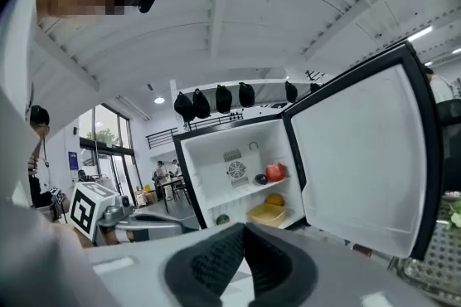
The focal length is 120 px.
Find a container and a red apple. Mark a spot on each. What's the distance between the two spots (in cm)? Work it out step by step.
Container: pixel (272, 215), depth ≈ 55.3 cm
Red apple: pixel (275, 172), depth ≈ 48.6 cm
Difference in the image plane ≈ 20.7 cm
Depth difference = 55.3 - 48.6 = 6.7 cm
Distance = √(difference in the image plane² + depth difference²) = √(20.7² + 6.7²) = 21.8 cm
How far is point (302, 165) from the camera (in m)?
0.425
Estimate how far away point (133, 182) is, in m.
4.359
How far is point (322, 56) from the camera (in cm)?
220.1
